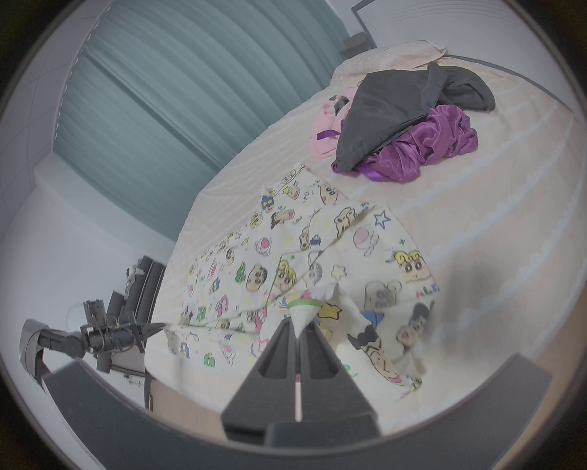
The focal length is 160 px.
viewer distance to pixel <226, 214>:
0.571 m.
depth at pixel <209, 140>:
1.272 m.
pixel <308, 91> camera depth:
1.088 m.
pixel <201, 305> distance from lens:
0.355 m.
